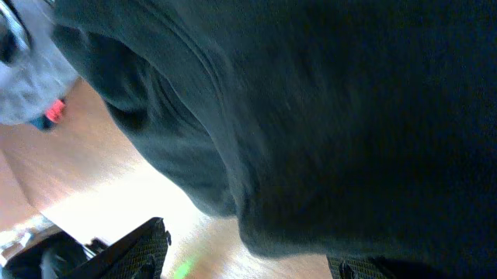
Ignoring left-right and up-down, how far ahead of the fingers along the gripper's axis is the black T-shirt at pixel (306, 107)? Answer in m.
0.009

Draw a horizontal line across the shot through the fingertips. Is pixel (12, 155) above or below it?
above

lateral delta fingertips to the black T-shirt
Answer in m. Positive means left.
-0.020

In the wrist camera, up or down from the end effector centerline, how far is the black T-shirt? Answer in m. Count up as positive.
0.046

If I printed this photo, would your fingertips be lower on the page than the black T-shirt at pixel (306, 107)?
yes

